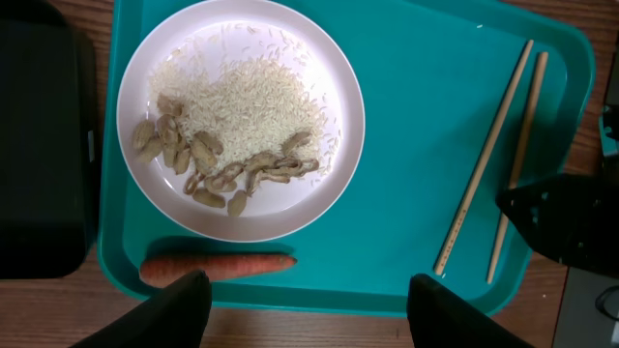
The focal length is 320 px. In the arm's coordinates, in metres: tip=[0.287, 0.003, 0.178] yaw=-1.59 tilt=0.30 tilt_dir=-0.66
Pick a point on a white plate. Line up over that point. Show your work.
White plate: at (207, 30)
Spot straight below the gripper: (271, 172)
Error right in the image ≈ -0.045 m
Error up in the image ≈ 0.107 m
Image right, in the arm's axes = (cos(yaw), sin(yaw)) = (cos(-1.59), sin(-1.59)) = (-0.019, -1.000)
Image up, in the arm's axes = (-sin(yaw), cos(yaw)) = (1.000, -0.019)
Move = error right × image right + error up × image up = -0.045 × (-0.019, -1.000) + 0.107 × (1.000, -0.019) = (0.108, 0.043) m
Goal = tip + move = (0.287, 0.003) + (0.108, 0.043) = (0.395, 0.046) m
Distance to move = √(0.108² + 0.043²) = 0.116 m
Lined up already (within 0.02 m)? 0.116 ≥ 0.02, so no
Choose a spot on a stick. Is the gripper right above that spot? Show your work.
Stick: at (462, 209)
Spot straight below the gripper: (271, 172)
Error right in the image ≈ 0.189 m
Error up in the image ≈ -0.044 m
Image right, in the arm's axes = (cos(yaw), sin(yaw)) = (cos(-1.59), sin(-1.59)) = (-0.019, -1.000)
Image up, in the arm's axes = (-sin(yaw), cos(yaw)) = (1.000, -0.019)
Move = error right × image right + error up × image up = 0.189 × (-0.019, -1.000) + (-0.044) × (1.000, -0.019) = (-0.048, -0.188) m
Goal = tip + move = (0.287, 0.003) + (-0.048, -0.188) = (0.239, -0.185) m
Distance to move = √((-0.048)² + (-0.188)²) = 0.194 m
Lined up (within 0.02 m)? 0.194 ≥ 0.02, so no
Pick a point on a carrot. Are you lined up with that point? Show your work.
Carrot: at (164, 269)
Spot straight below the gripper: (271, 172)
Error right in the image ≈ -0.088 m
Error up in the image ≈ -0.077 m
Image right, in the arm's axes = (cos(yaw), sin(yaw)) = (cos(-1.59), sin(-1.59)) = (-0.019, -1.000)
Image up, in the arm's axes = (-sin(yaw), cos(yaw)) = (1.000, -0.019)
Move = error right × image right + error up × image up = -0.088 × (-0.019, -1.000) + (-0.077) × (1.000, -0.019) = (-0.075, 0.089) m
Goal = tip + move = (0.287, 0.003) + (-0.075, 0.089) = (0.212, 0.092) m
Distance to move = √((-0.075)² + 0.089²) = 0.116 m
Lined up (within 0.02 m)? 0.116 ≥ 0.02, so no
